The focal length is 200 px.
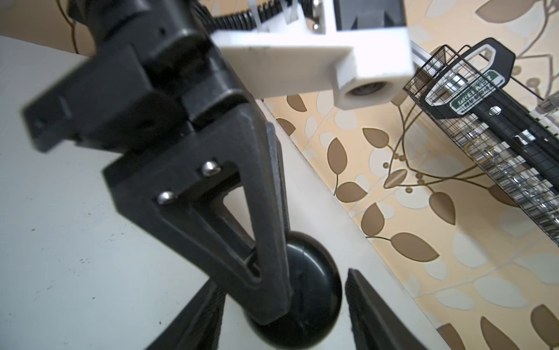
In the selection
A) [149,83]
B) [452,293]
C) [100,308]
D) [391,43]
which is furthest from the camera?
[452,293]

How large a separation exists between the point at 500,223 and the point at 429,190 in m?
0.149

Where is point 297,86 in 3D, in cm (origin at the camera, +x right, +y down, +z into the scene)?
(0.6, -4.3, 11.0)

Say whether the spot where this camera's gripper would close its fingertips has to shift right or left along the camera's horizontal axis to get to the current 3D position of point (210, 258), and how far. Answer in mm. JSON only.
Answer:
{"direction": "left", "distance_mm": 31}

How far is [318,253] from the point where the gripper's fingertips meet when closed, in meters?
0.020

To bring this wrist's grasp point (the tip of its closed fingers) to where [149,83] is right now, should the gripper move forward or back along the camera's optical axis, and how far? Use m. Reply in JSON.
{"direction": "back", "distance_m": 0.037}

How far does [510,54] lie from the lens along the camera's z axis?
316 mm

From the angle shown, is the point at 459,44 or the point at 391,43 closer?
the point at 391,43

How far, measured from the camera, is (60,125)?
0.197ft

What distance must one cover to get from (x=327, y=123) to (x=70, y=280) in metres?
0.658

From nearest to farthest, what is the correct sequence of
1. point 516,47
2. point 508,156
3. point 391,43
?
point 391,43 → point 508,156 → point 516,47

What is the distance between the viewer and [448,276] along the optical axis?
20.46 inches

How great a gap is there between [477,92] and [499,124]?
0.063m

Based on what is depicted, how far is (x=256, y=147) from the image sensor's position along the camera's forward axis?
74mm

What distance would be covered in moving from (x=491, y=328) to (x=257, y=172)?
2.444 ft

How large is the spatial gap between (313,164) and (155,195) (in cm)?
67.1

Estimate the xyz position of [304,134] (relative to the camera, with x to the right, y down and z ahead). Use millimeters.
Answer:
(68, -126, 743)

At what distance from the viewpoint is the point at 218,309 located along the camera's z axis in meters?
0.084

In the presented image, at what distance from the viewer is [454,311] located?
0.517m

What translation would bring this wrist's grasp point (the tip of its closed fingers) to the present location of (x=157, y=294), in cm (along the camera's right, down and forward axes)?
(-15.5, 9.0, 14.2)

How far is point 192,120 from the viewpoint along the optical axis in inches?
2.64

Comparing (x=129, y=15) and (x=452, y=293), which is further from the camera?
(x=452, y=293)

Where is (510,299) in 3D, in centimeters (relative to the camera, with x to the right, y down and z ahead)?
(51.9, 28.4, 45.4)

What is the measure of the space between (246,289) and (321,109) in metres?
0.674

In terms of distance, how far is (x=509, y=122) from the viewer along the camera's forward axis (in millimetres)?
322

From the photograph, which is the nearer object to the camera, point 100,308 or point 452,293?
point 100,308

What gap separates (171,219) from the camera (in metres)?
0.082
